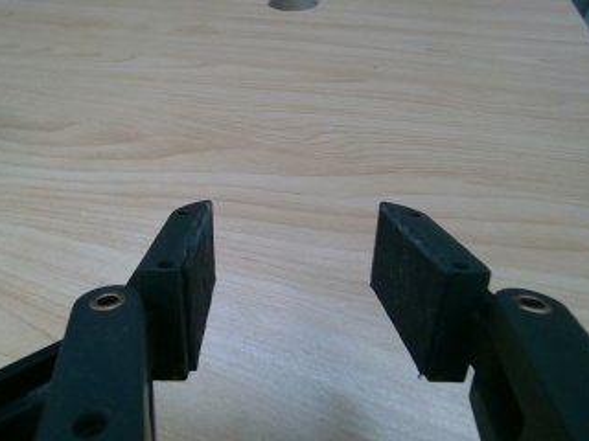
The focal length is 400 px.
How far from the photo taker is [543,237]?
189mm

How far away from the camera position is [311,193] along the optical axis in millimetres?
203

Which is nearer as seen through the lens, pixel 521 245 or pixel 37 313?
pixel 37 313

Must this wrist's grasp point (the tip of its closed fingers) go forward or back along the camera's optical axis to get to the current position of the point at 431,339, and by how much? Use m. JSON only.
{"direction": "back", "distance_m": 0.033}

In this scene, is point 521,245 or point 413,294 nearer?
point 413,294

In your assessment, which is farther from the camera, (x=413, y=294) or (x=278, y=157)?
(x=278, y=157)

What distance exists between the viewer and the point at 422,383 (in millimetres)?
140

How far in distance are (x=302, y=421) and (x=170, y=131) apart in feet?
0.592

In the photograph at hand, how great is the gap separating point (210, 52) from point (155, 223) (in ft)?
0.630

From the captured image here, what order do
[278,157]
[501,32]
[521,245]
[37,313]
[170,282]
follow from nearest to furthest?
[170,282] → [37,313] → [521,245] → [278,157] → [501,32]

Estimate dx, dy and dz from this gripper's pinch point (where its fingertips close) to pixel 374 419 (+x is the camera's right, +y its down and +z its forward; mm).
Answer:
(26, 58, 19)

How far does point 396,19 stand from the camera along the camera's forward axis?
1.214 ft

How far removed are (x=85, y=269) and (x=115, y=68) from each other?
0.647ft

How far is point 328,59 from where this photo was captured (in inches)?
12.22

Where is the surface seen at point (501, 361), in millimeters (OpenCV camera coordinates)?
(33, 23, 67)

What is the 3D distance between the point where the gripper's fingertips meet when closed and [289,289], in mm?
56

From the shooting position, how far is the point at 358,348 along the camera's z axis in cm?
14.8

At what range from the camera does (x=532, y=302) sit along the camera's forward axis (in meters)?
0.072

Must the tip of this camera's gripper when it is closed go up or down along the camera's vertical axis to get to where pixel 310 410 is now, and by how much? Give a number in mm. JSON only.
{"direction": "down", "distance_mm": 56}

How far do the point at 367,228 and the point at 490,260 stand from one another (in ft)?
0.175

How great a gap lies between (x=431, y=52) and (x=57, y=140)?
0.278m

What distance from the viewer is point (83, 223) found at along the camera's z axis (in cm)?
18.5

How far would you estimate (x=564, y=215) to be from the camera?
19.8cm

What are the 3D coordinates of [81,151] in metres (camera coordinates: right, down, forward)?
(-0.124, -0.040, 0.224)

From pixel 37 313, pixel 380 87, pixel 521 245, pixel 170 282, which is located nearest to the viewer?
pixel 170 282

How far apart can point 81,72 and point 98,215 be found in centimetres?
16.9

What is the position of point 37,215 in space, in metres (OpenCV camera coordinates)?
(-0.127, -0.002, 0.187)
